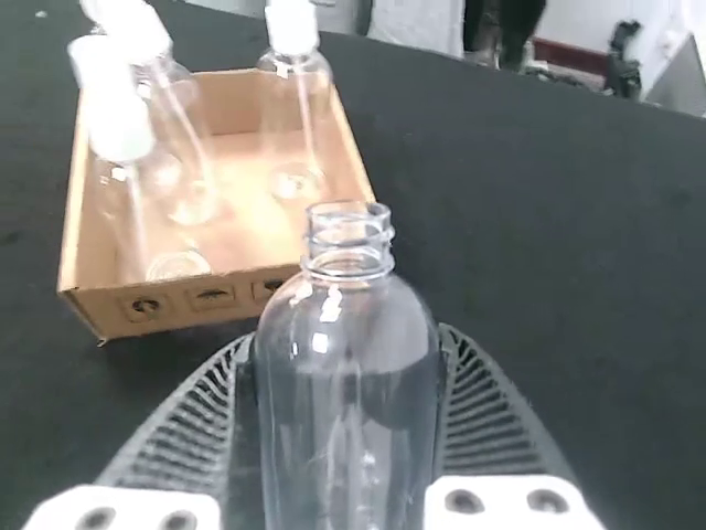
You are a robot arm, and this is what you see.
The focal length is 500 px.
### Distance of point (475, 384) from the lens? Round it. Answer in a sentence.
The camera's distance to point (475, 384) comes out to 12 cm.

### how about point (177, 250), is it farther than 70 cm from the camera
No

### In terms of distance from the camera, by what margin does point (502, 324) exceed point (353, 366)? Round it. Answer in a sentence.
Measured from the camera, point (502, 324) sits behind point (353, 366) by 16 cm.

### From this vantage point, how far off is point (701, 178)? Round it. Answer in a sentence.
Point (701, 178) has a depth from the camera of 34 cm.

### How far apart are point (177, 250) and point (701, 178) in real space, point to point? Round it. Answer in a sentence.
Between point (177, 250) and point (701, 178), the distance is 35 cm.

